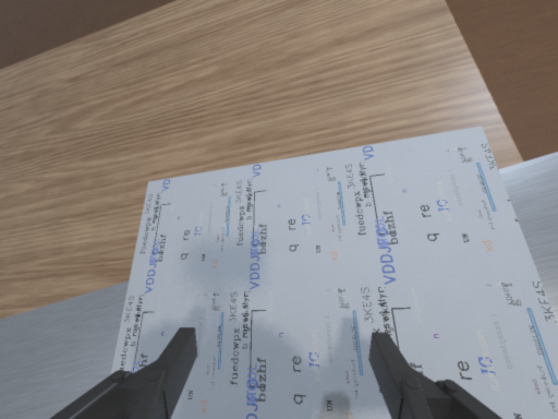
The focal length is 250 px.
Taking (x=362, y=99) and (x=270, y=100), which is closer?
(x=362, y=99)

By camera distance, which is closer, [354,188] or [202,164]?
[354,188]

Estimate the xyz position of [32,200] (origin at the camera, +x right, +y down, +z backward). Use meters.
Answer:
(-0.296, -0.011, -0.304)

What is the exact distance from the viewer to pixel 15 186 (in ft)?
1.062

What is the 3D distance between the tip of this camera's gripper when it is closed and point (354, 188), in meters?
0.123

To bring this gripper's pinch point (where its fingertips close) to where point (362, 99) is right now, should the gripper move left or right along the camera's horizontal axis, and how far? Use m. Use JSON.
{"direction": "right", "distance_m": 0.073}

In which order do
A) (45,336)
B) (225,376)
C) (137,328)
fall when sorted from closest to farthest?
(225,376) < (137,328) < (45,336)

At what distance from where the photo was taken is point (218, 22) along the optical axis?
32.9 centimetres

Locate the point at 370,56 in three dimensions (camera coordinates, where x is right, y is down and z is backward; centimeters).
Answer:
(8.7, -14.6, -24.2)

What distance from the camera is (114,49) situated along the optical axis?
37.7cm

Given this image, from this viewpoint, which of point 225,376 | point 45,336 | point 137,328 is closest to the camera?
point 225,376

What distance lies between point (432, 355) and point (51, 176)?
1.384 feet

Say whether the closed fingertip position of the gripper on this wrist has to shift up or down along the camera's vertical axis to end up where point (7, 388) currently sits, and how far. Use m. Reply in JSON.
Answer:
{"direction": "down", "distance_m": 0.085}

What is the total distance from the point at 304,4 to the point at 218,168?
22.3 centimetres

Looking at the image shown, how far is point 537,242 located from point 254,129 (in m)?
0.228

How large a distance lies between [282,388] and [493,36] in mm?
1315

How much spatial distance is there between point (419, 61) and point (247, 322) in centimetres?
26.2

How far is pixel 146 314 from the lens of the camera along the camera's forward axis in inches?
8.23

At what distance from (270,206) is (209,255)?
0.066 meters

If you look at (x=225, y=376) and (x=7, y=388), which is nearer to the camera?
(x=225, y=376)

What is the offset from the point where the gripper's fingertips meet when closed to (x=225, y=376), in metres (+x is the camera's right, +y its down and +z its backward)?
(-0.039, 0.045, -0.042)

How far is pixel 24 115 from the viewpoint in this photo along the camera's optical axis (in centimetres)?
38.1

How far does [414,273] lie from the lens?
16.7 centimetres

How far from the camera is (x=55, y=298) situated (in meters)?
0.242

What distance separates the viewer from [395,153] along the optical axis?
200 mm

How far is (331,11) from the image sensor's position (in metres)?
0.278

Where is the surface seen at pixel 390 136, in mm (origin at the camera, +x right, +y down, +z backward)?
(91, -59, -206)
